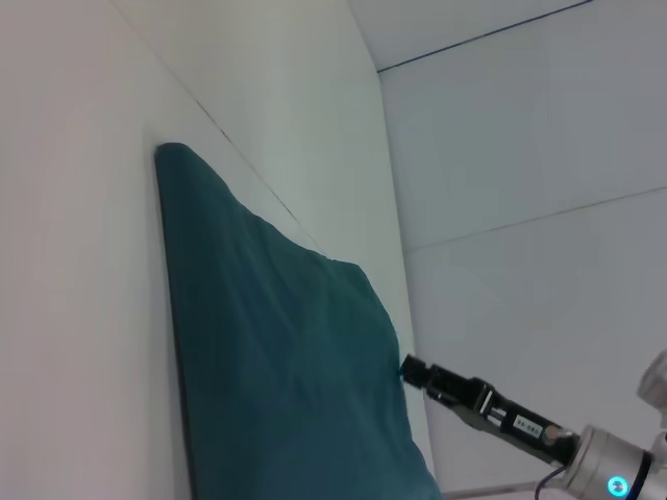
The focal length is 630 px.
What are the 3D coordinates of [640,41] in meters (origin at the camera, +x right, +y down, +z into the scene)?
(0.482, -0.328, 0.986)

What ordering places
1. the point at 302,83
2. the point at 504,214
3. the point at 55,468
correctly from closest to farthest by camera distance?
the point at 55,468 → the point at 302,83 → the point at 504,214

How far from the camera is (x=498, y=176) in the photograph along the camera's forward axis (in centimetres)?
100.9

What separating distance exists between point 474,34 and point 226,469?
989 millimetres

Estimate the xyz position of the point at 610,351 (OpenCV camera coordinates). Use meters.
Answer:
(0.370, 0.128, 0.838)

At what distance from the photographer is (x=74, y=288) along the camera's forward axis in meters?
0.271

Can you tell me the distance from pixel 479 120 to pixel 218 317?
832 mm

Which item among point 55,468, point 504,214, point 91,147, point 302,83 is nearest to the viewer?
point 55,468

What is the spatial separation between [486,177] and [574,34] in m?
0.278

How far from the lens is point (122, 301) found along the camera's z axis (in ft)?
0.983

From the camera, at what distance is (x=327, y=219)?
66.2 cm

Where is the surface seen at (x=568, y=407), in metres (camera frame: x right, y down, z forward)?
(0.315, 0.201, 0.836)

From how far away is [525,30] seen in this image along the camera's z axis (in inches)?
42.71

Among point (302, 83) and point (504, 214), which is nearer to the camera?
point (302, 83)

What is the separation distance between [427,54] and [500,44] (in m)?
0.128

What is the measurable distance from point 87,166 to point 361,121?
0.680 meters

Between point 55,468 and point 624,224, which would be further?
point 624,224

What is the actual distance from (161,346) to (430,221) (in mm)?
763

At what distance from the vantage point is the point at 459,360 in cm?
92.3

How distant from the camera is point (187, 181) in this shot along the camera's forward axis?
0.359 meters

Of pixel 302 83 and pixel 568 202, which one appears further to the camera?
pixel 568 202

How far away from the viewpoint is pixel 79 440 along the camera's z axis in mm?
254

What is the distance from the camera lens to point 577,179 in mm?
946
